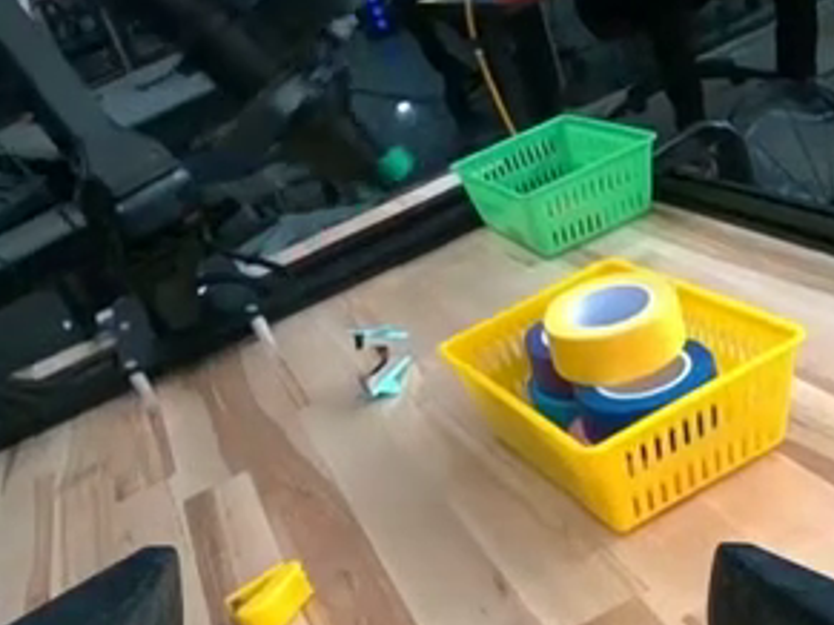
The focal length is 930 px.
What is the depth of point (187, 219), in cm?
72.9
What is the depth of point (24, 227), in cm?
117.0
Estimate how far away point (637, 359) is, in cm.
40.1
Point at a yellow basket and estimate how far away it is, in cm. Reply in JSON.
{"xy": [709, 434], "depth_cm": 38.7}
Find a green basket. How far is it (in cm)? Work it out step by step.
Location: (568, 187)
Edge pixels: (482, 219), (652, 142)
Size in the image = √((652 − 482)² + (219 − 142)²) = 187 px
Actual size ≈ 14.6 cm
Distance from the camera = focal length × actual size / size in the image = 930 × 14.6 / 187 = 72.6 cm
